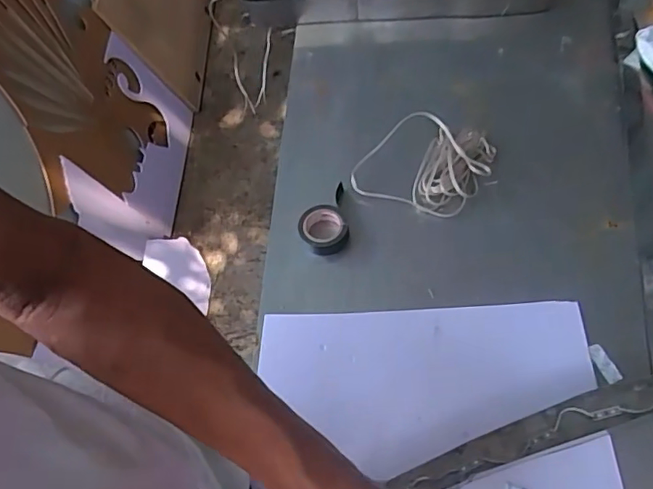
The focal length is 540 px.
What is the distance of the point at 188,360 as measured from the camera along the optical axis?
12.14 inches

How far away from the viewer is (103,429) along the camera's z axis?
307 millimetres

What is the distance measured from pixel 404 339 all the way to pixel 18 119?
3.397 feet

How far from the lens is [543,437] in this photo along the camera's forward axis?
0.463 metres

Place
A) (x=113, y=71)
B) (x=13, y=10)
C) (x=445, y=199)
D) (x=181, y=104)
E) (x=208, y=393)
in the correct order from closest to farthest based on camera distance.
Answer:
(x=208, y=393)
(x=445, y=199)
(x=13, y=10)
(x=113, y=71)
(x=181, y=104)

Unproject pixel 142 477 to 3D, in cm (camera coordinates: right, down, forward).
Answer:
(-10.1, 12.8, 29.6)

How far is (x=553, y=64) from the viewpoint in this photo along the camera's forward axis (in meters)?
0.710

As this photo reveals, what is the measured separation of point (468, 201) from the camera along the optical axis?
0.597 m

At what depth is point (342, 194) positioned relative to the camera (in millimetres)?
621

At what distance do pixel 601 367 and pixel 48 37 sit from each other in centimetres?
136.3

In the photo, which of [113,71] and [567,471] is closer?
[567,471]

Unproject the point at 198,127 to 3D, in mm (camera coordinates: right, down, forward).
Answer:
(-419, -383, 1801)

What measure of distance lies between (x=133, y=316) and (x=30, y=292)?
6.3cm

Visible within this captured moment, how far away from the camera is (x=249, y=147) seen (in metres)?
1.692

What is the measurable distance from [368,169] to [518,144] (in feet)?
0.596

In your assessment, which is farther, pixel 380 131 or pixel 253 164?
pixel 253 164

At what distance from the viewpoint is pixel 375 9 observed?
77.1 cm

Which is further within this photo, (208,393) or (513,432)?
(513,432)

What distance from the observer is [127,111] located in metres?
1.557

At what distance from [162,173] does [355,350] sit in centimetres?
124.5

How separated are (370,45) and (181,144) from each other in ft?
3.366

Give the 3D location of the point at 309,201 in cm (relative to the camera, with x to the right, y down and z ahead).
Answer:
(-1.9, -4.7, 60.1)

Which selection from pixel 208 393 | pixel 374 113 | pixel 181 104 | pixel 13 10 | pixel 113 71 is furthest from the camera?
pixel 181 104
